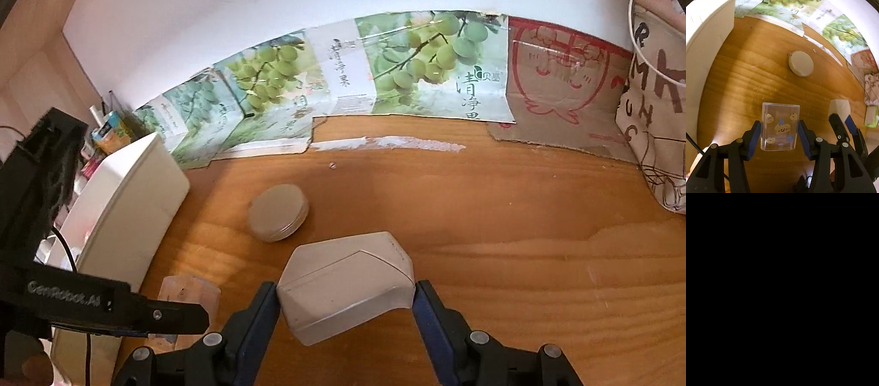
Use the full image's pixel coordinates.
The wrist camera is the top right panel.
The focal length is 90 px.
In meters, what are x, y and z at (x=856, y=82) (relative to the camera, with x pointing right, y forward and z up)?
(0.290, 0.269, 0.056)

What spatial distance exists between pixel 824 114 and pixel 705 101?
248mm

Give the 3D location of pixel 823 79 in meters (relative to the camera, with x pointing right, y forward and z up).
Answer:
(0.098, 0.200, 0.041)

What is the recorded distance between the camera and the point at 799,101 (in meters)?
0.17

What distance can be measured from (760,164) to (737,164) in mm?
138

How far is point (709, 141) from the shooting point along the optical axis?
112mm

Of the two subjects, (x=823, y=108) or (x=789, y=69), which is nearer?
(x=789, y=69)

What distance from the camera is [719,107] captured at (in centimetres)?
12.6

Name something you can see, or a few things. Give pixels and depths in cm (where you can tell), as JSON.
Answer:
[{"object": "wooden table", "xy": [748, 77], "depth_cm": 14.5}, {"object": "tall white bin", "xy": [696, 59]}, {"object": "clear plastic box", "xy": [779, 118]}, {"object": "round white case", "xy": [801, 63], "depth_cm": 16.3}, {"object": "tissue pack", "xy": [871, 118]}]

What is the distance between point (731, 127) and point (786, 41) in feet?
0.66

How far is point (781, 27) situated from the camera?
0.561 ft

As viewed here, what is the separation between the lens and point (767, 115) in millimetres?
99

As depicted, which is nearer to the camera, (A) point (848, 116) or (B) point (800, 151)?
(A) point (848, 116)

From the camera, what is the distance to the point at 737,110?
136mm

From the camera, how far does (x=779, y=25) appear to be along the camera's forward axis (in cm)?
16.9

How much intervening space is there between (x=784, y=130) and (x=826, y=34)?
0.30 meters

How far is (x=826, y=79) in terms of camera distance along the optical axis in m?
0.20

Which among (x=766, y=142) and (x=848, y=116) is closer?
(x=766, y=142)
